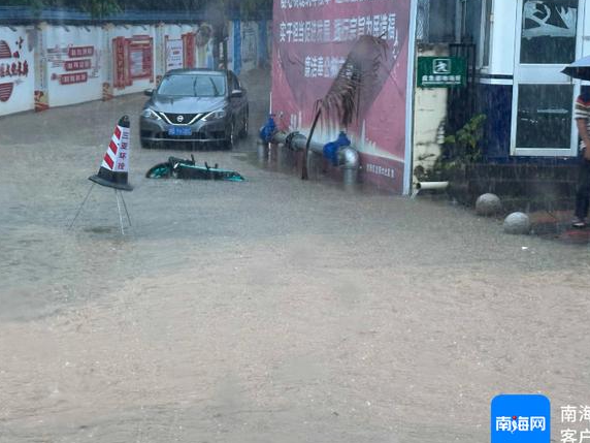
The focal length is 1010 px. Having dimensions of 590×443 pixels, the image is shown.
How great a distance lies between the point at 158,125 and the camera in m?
18.1

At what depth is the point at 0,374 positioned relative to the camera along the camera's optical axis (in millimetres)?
6029

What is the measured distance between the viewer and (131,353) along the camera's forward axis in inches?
253

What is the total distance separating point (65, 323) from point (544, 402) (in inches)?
132

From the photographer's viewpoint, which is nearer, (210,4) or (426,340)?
(426,340)

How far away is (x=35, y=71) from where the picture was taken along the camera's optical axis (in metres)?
25.9

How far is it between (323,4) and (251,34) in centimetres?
2534

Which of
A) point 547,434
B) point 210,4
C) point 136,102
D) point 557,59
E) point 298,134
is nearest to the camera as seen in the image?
point 547,434

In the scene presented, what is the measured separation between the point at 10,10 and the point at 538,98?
606 inches

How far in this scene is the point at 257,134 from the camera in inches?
882

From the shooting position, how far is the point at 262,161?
17513 mm

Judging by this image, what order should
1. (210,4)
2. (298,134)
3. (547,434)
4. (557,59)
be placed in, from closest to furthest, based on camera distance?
1. (547,434)
2. (557,59)
3. (298,134)
4. (210,4)

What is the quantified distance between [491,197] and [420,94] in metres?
1.87

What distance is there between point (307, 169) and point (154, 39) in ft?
64.2

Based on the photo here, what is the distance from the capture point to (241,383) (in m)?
5.88

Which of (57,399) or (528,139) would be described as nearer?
(57,399)

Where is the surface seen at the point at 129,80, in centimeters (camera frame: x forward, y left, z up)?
(3253, 533, 455)

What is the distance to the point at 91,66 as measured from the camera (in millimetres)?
29846

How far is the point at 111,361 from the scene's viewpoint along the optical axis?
20.5 feet

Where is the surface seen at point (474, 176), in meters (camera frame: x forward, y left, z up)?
(12.17, -2.15, 0.54)

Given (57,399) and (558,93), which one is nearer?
(57,399)

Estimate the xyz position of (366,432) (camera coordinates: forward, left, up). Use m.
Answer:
(5.18, -0.37, -1.08)

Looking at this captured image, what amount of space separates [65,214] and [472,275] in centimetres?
503
